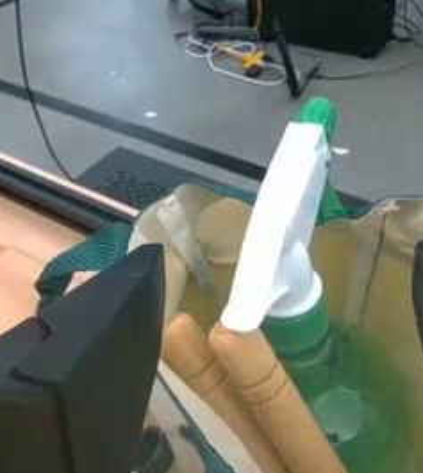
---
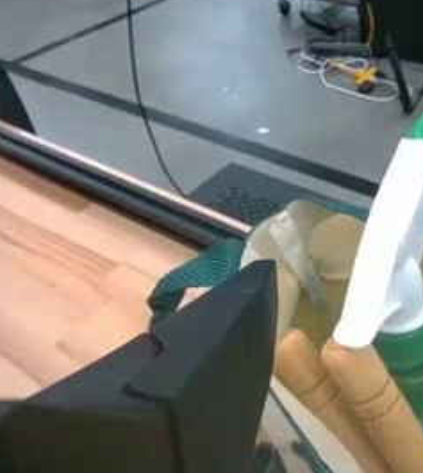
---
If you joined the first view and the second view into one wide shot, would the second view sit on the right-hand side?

no

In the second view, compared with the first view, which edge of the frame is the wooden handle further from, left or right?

left

